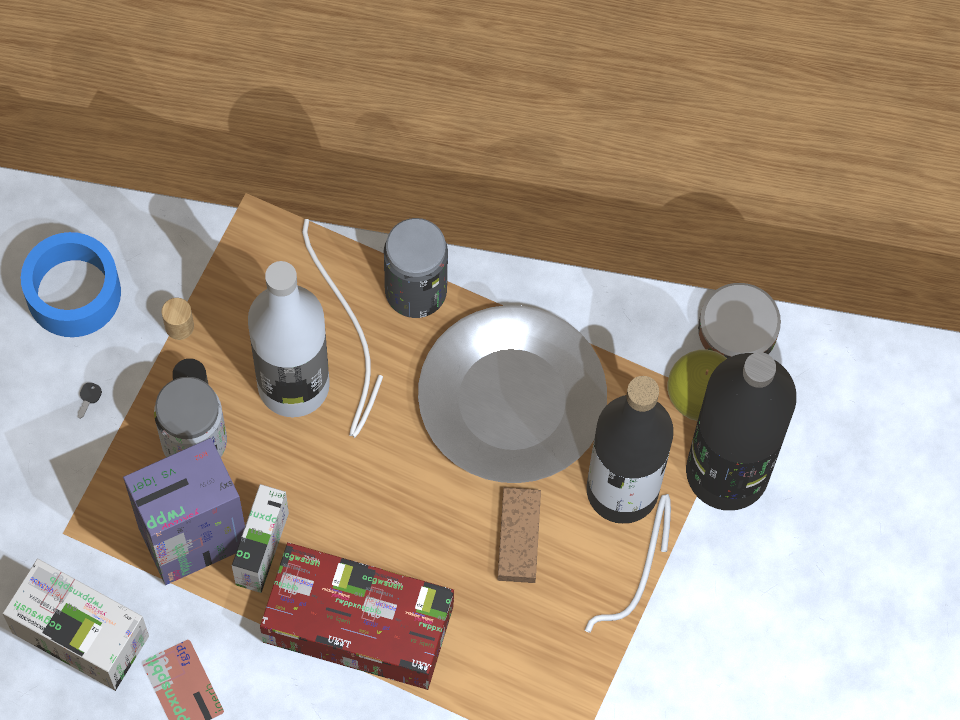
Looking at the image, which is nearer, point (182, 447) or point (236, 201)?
point (182, 447)

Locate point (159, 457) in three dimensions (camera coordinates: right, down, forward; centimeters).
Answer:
(-33.4, 10.2, 305.6)

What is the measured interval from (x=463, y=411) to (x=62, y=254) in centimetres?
45.9

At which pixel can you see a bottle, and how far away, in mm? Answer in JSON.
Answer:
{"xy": [740, 430], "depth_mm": 2825}

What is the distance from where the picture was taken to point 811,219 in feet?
12.55

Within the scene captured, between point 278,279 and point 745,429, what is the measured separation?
47.2cm

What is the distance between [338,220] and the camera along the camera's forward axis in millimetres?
3810

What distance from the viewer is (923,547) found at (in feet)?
9.97

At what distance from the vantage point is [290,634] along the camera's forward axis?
2.93 meters

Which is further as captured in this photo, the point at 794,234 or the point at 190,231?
the point at 794,234

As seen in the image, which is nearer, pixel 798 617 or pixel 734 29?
pixel 798 617

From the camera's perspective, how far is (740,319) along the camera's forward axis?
308.5 cm

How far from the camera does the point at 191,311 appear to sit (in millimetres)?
3074

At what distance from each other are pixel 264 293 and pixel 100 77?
1.07 meters

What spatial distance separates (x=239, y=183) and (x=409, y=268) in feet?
2.87

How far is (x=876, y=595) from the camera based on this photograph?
118.84 inches

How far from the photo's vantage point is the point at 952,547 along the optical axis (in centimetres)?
303.8

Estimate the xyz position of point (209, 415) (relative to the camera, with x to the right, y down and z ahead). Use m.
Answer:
(-0.273, 0.056, 2.954)
